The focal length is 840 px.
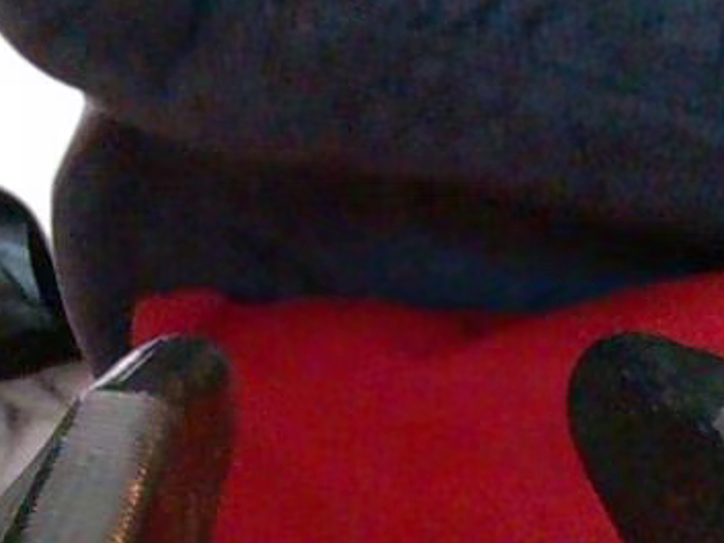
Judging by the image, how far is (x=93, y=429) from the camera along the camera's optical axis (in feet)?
0.237

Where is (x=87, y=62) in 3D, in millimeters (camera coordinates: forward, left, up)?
(170, 56, 43)

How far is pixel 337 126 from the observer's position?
17.1 centimetres

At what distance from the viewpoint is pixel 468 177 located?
0.181 metres

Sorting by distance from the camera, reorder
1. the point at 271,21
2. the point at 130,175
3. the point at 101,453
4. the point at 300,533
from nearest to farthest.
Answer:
1. the point at 101,453
2. the point at 271,21
3. the point at 300,533
4. the point at 130,175

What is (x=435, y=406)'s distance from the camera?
18.6 cm

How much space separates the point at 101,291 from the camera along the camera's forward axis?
0.245m

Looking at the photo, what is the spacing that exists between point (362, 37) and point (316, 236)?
0.233 feet

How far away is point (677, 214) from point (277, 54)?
9.3 cm

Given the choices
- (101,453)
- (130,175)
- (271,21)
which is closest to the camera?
(101,453)

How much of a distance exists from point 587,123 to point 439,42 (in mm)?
34

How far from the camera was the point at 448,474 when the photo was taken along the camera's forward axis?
0.175 m

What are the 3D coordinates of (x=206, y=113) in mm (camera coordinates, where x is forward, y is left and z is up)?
(174, 32, 33)

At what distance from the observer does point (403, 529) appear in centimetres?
17.2

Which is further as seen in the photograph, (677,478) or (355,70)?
(355,70)

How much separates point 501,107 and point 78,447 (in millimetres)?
118

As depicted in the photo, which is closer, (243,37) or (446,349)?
(243,37)

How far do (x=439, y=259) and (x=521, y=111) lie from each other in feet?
0.189

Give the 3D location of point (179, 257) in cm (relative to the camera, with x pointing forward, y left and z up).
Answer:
(23.0, 5.0, 0.4)

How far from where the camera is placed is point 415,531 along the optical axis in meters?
0.171

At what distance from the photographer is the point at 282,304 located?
229 millimetres

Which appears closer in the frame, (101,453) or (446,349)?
(101,453)
